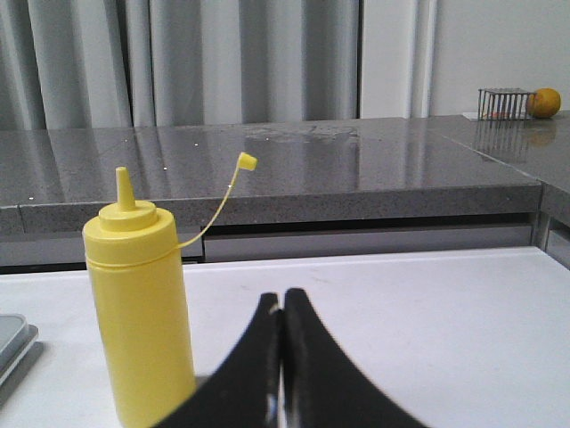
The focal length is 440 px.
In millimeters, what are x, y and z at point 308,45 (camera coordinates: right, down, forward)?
(66, -396, 1106)

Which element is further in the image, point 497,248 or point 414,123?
point 414,123

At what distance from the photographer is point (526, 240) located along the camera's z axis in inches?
24.11

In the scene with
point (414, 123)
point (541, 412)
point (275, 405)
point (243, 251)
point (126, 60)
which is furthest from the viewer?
point (126, 60)

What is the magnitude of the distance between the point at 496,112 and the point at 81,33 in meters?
1.015

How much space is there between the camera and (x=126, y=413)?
335 mm

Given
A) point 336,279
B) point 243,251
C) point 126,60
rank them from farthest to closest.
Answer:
point 126,60 > point 243,251 > point 336,279

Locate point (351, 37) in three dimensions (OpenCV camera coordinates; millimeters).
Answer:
(173, -414, 1101)

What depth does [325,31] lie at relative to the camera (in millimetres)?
1122

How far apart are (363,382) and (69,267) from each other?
62.0cm

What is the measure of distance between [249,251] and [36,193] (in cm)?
30.6

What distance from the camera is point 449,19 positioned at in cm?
108.6

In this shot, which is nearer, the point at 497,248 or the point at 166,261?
the point at 166,261

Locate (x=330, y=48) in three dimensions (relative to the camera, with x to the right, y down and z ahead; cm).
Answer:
(12.5, -39.7, 112.8)

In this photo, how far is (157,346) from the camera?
12.49 inches

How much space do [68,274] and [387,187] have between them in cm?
44.1

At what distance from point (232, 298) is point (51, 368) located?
19.4 cm

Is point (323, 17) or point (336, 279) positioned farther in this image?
point (323, 17)

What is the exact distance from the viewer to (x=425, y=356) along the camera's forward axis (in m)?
0.410

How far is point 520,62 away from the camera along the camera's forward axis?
3.697 ft

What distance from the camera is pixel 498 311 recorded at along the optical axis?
0.473 metres

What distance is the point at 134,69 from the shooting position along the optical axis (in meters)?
1.100

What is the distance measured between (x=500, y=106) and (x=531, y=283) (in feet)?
2.115
